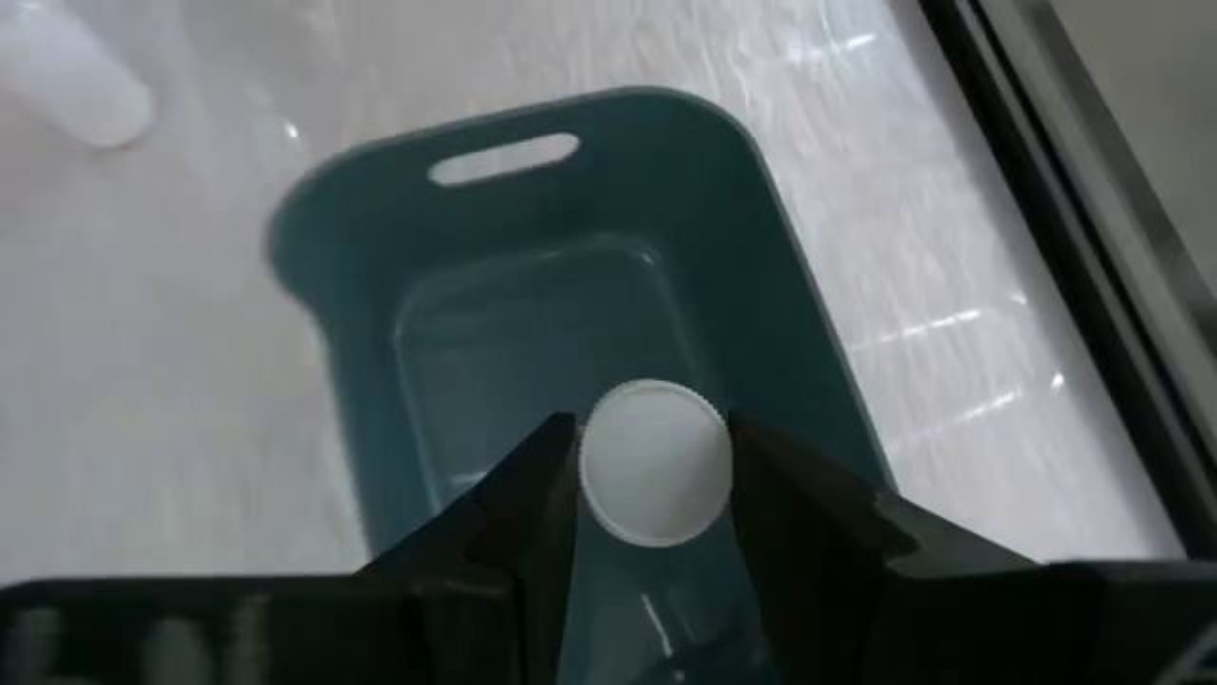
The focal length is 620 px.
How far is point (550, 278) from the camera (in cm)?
24.6
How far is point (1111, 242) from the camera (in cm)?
26.5
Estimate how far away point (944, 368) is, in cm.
25.8
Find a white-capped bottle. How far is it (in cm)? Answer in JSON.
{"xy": [651, 463], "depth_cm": 9.9}
